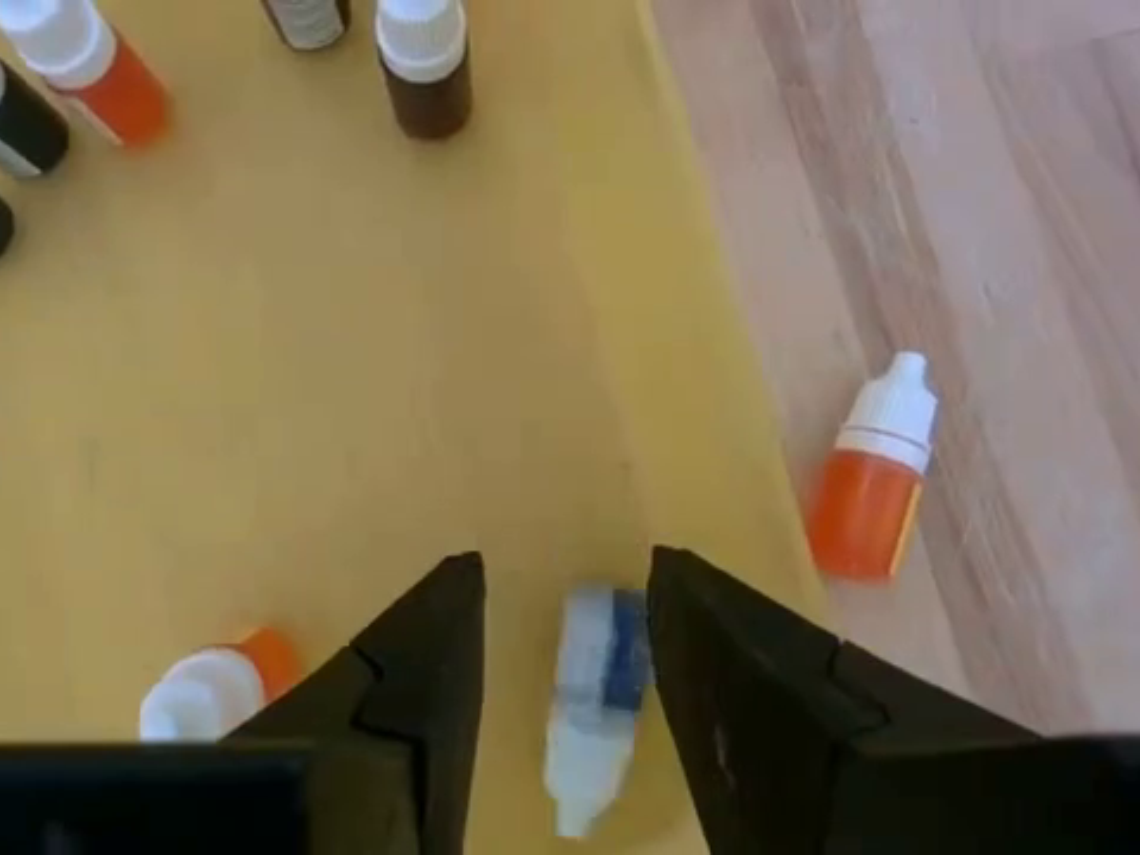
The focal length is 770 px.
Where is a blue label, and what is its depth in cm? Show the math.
Location: (630, 647)
Endpoints: (622, 708), (636, 592)
Apparent size = √((636 − 622)² + (708 − 592)²) = 117 px
Actual size ≈ 2.2 cm
Depth = focal length × actual size ÷ apparent size = 770 × 2.2 ÷ 117 = 14.5 cm
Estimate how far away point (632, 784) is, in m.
0.153
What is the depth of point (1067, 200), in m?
0.166
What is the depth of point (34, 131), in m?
0.160
